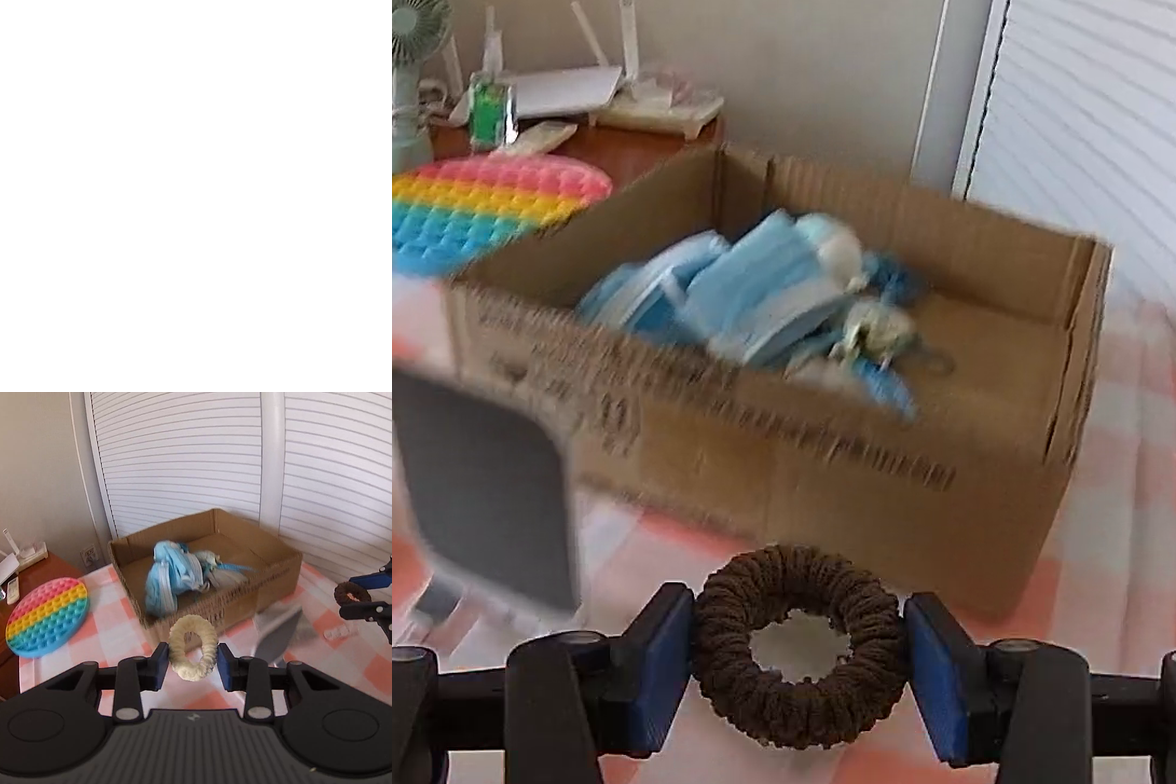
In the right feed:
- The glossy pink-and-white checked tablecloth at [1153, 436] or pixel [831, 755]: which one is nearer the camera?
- pixel [831, 755]
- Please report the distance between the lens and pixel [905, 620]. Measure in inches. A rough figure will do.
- 6 in
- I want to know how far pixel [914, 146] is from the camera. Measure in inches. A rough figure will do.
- 43 in
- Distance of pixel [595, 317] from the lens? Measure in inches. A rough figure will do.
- 14 in
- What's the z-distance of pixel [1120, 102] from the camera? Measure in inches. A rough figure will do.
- 24 in
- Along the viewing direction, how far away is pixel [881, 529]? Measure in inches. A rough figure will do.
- 11 in
